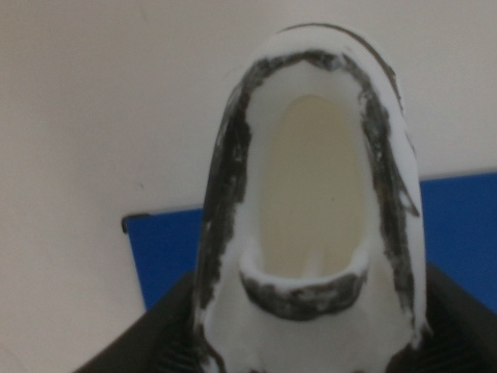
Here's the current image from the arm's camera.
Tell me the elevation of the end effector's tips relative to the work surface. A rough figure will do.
0.07 m

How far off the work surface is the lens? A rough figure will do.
0.18 m

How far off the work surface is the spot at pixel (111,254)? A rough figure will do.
0.00 m

